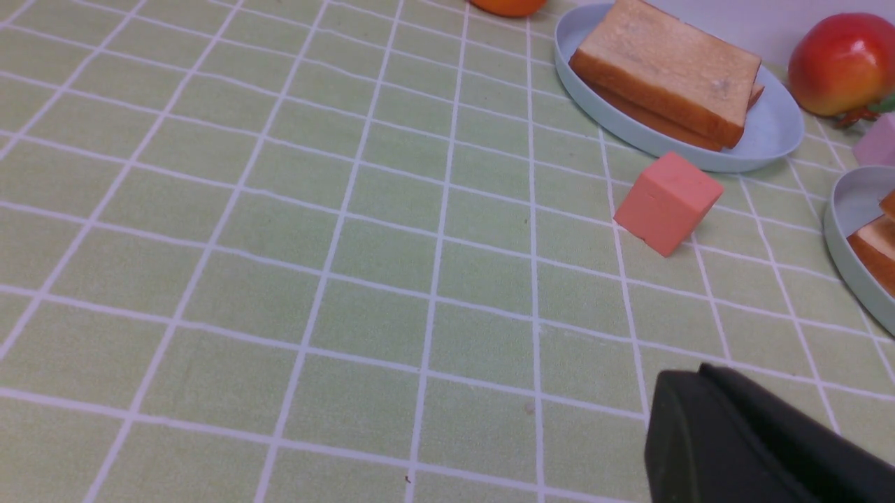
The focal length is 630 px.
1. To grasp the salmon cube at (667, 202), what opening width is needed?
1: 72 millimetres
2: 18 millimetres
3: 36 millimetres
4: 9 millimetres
3: 36 millimetres
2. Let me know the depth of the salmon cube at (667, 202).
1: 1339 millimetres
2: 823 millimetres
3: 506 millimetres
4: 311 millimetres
4: 311 millimetres
